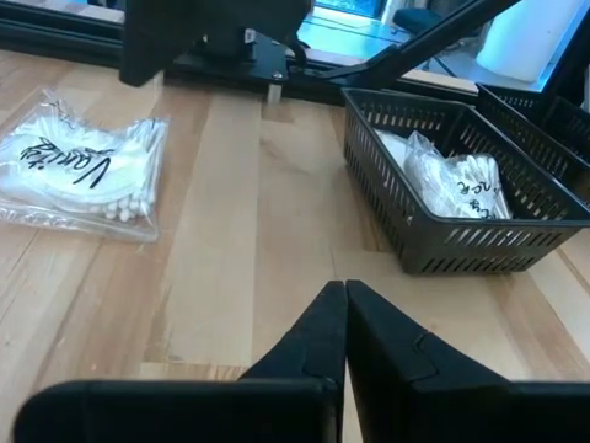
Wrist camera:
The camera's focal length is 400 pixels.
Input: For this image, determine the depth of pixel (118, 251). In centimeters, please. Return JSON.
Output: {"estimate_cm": 20.5}
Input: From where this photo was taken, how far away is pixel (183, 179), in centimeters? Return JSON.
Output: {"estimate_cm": 26.2}
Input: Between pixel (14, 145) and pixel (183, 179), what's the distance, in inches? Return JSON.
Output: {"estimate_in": 3.5}
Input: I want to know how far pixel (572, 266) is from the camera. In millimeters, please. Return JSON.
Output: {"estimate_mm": 266}
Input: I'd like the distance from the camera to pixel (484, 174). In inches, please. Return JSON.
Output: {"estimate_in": 10.1}
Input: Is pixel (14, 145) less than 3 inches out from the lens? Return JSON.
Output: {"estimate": false}
